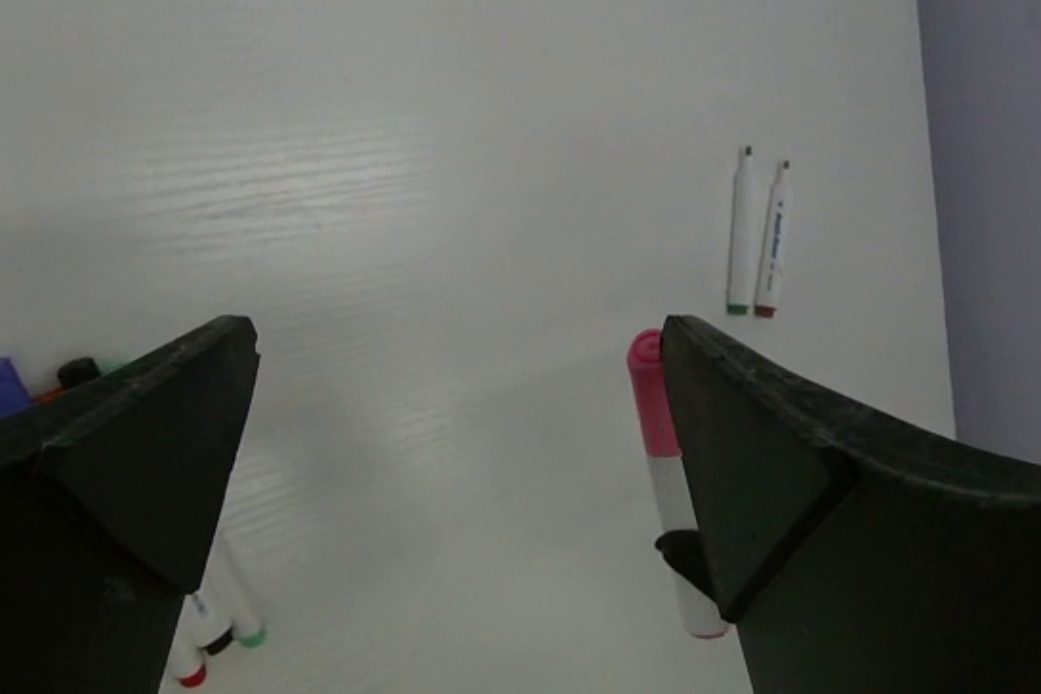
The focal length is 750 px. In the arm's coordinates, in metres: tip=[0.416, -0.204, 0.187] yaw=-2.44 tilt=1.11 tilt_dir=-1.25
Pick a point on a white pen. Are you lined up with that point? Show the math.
White pen: pixel (778, 199)
Going straight down, the gripper lands at: (207, 325)
Gap right in the image: about 0.381 m
Gap up in the image: about 0.082 m
Image right, in the arm's axes = (cos(yaw), sin(yaw)) = (cos(-2.44), sin(-2.44)) = (-0.764, -0.645)
Image up, in the arm's axes = (-sin(yaw), cos(yaw)) = (0.645, -0.764)
Move = gap right * image right + gap up * image up = 0.381 * (-0.764, -0.645) + 0.082 * (0.645, -0.764) = (-0.238, -0.308) m
New position = tip + move = (0.416, -0.204) + (-0.238, -0.308) = (0.178, -0.512) m
Length of the move = sqrt((-0.238)^2 + (-0.308)^2) = 0.389 m
Lined up (within 0.02 m)? 0.389 >= 0.02, so no
